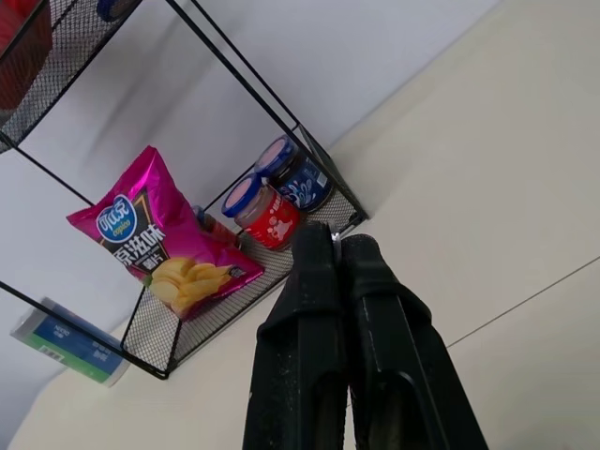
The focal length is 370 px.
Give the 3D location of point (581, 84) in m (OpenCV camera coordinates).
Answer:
(0.216, -0.106, 0.277)

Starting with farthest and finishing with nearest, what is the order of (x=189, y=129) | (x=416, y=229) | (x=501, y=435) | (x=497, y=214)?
(x=189, y=129)
(x=416, y=229)
(x=497, y=214)
(x=501, y=435)

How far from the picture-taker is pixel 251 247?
495 mm

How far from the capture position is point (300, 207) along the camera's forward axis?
0.43 metres

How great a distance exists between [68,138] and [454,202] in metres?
0.52

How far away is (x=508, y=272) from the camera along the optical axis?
214 mm

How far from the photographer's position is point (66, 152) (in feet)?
1.76

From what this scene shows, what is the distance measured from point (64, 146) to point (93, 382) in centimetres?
37.3

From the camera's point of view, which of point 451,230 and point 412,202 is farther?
point 412,202

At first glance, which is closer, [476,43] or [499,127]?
[499,127]

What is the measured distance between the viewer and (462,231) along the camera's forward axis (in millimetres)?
261

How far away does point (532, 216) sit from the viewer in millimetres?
229

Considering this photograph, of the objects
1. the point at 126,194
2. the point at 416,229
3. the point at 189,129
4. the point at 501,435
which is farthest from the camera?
the point at 189,129

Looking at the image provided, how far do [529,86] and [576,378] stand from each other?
0.847ft

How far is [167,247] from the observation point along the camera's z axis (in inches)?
15.28

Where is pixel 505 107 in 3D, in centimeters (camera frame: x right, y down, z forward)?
(18.3, -10.3, 32.1)

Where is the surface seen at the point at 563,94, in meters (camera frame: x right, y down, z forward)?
(0.207, -0.101, 0.284)

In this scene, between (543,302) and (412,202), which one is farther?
(412,202)

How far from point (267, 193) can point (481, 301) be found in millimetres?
247

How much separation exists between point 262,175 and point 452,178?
200 millimetres

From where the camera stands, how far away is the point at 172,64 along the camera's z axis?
482 mm

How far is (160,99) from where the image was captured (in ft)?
1.65

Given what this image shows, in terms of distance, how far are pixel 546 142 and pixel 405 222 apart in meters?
0.12
